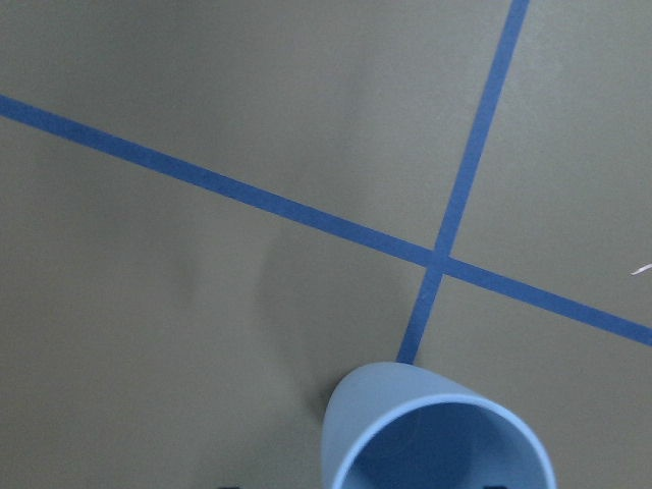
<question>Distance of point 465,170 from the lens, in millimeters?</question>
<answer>Roughly 267 mm.</answer>
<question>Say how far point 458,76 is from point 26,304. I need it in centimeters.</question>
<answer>Just about 26.0 cm.</answer>
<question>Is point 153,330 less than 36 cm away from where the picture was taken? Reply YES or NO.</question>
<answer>YES</answer>
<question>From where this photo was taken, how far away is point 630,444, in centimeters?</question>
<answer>I'd say 27.6 cm.</answer>
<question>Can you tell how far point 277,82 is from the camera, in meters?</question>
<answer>Looks like 0.256 m.</answer>
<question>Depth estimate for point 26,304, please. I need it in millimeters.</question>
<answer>It's roughly 240 mm from the lens.</answer>
